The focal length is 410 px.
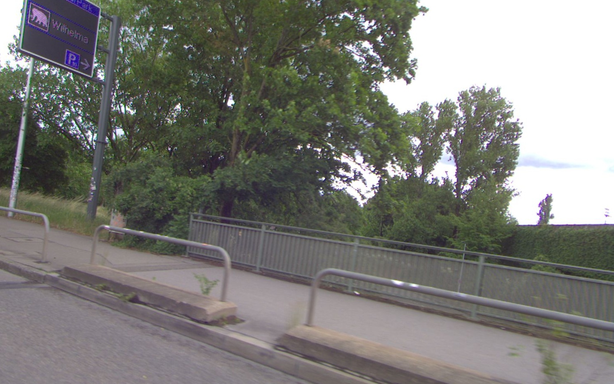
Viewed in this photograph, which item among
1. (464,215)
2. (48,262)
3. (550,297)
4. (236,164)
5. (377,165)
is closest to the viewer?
(550,297)

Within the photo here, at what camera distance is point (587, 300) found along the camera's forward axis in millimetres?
6895

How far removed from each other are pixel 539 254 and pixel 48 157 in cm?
3435

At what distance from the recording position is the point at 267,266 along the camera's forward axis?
32.6 feet

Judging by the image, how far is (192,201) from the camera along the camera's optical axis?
1161 centimetres

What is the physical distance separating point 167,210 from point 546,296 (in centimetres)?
932

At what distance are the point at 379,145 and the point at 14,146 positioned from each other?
15.5 m

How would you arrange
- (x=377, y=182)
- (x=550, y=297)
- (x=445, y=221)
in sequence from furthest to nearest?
(x=445, y=221)
(x=377, y=182)
(x=550, y=297)

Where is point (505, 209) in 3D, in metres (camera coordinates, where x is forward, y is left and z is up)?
(42.32, -20.03, -1.77)

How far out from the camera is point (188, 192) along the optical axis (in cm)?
1147

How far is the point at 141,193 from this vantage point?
1148cm

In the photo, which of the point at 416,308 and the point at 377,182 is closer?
the point at 416,308

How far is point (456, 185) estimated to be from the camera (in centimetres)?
5093

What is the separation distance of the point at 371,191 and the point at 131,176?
7686mm

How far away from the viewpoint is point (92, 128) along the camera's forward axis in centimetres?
2085

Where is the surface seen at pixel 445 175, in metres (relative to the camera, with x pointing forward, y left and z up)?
(50.07, -16.60, 1.78)

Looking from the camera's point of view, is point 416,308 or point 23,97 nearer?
point 416,308

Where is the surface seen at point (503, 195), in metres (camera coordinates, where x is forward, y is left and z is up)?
(44.14, -20.67, -0.47)

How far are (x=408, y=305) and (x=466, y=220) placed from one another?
3727 centimetres

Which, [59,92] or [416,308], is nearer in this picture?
[416,308]

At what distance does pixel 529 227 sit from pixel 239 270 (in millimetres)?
36828

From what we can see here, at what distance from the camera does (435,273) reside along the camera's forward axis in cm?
807

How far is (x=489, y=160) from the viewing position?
1884 inches
